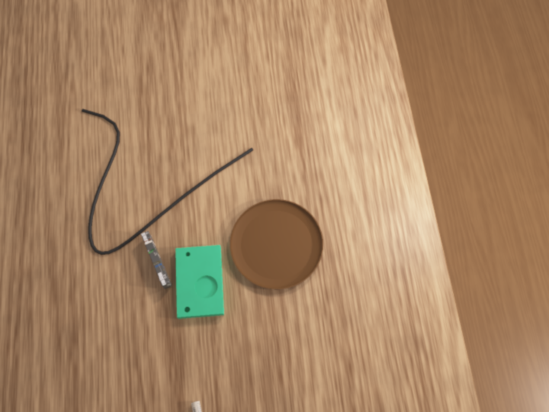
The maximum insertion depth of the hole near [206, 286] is 0.5 centimetres.
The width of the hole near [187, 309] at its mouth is 1.0 centimetres.
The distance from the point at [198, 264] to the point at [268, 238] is 13.8 centimetres.
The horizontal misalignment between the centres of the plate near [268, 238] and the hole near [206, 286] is 15.1 centimetres.
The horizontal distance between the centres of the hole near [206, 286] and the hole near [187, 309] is 5.2 centimetres.
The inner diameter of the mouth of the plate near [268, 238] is 16.9 centimetres.
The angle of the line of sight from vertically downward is 20 deg.
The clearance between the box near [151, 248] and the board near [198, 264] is 1.0 centimetres.
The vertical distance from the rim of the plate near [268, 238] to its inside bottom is 1.0 centimetres.
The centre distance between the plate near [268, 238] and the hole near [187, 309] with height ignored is 20.0 centimetres.
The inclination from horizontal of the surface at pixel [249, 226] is 3 deg.
